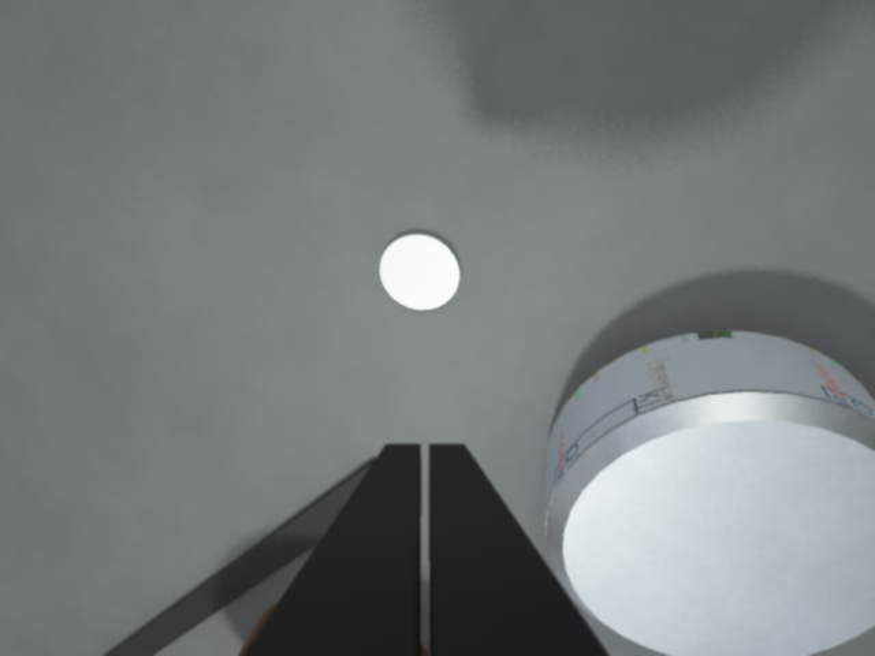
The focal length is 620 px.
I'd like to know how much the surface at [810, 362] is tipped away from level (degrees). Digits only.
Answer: 90
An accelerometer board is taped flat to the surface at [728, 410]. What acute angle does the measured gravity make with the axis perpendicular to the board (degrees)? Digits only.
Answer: 45
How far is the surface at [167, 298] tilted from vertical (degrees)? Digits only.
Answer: 90
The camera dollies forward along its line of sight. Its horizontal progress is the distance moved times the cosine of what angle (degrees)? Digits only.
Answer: 60
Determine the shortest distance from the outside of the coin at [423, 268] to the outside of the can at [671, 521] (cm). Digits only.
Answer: 4.1
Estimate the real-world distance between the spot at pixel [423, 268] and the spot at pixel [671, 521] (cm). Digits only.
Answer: 8.3
